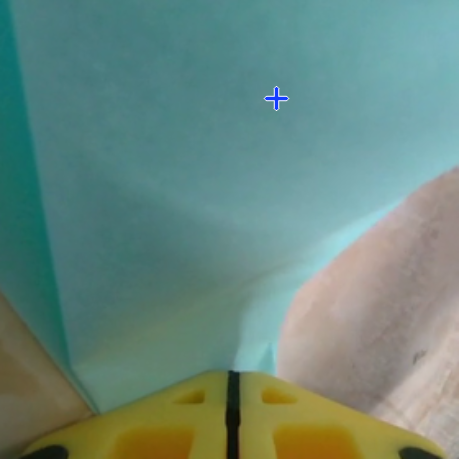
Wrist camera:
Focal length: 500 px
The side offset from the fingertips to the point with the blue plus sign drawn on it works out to 7 millimetres right.
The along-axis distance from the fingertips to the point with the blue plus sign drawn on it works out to 11 millimetres.
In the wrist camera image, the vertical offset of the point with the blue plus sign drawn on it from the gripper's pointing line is 54 millimetres up.
